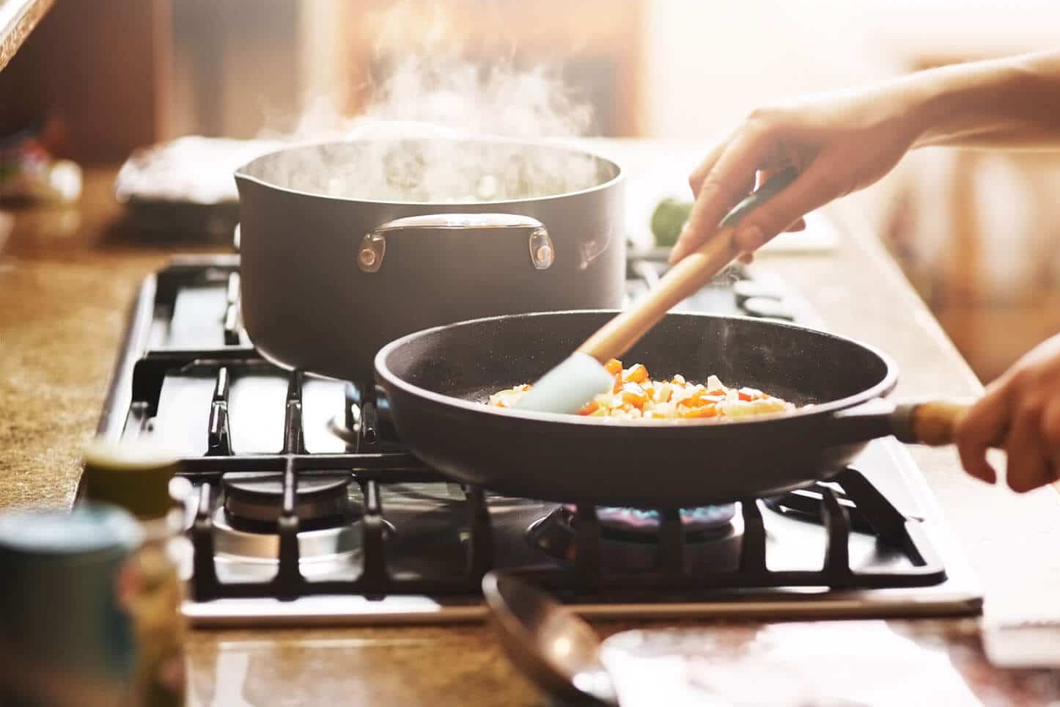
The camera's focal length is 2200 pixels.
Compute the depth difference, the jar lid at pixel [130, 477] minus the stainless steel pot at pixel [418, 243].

about -39.8 cm

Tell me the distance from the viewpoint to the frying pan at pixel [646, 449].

about 114.4 cm

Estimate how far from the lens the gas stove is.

about 124.6 cm

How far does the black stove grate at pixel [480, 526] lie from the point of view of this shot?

about 118.3 cm

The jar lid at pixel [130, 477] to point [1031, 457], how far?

about 43.9 cm

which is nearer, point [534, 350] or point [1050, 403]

point [1050, 403]

